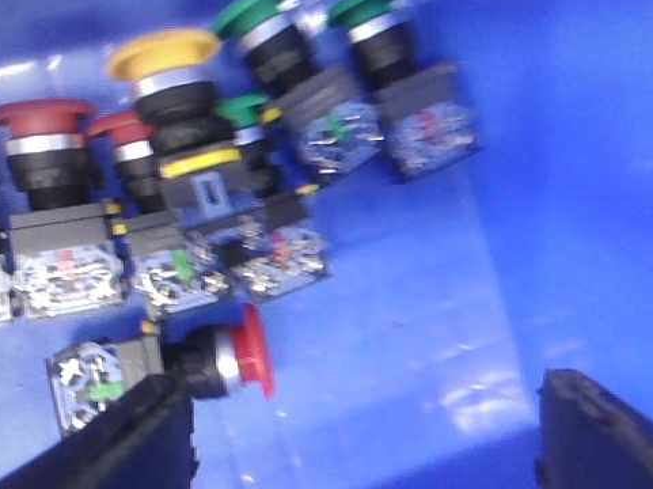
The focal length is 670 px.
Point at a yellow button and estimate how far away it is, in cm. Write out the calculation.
Pixel: (150, 55)
Endpoints: (107, 66), (216, 37)
Size in pixels = sqrt((216 - 107)^2 + (66 - 37)^2) = 113 px
True size ≈ 3.6 cm
Depth = focal length * true size / size in pixels = 670 * 3.6 / 113 = 21.3 cm
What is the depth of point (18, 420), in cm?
25.9
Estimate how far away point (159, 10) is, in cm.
25.7
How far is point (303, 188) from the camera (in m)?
0.243
